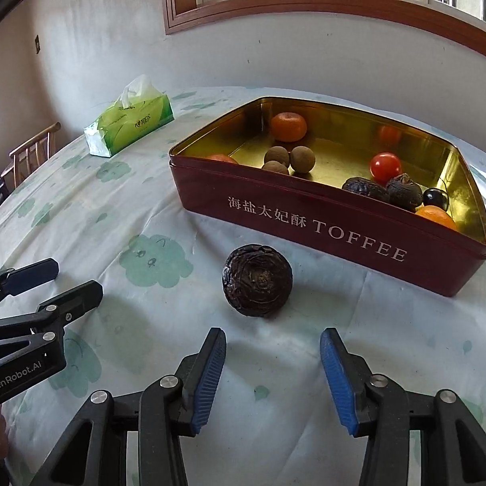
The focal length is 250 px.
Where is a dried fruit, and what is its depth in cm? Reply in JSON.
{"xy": [256, 275], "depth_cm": 12.5}
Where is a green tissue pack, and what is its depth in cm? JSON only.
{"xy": [143, 109], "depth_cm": 28.4}
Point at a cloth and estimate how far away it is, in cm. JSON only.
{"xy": [260, 462], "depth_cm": 9.0}
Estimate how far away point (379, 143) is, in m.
0.24
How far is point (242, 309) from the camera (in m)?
0.13
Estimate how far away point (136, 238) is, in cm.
17.6
